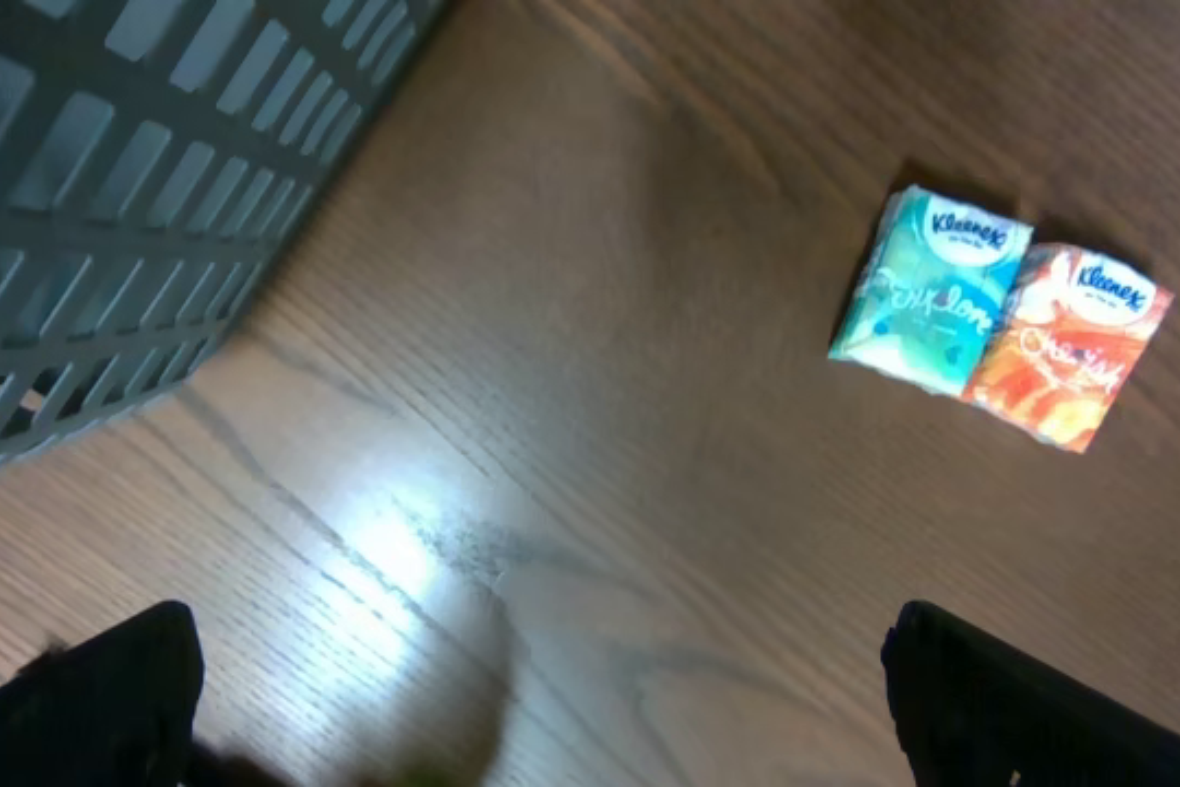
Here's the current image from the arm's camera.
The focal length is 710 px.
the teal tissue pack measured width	2.1 inches
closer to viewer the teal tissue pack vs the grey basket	the grey basket
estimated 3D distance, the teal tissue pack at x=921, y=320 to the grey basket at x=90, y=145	11.2 inches
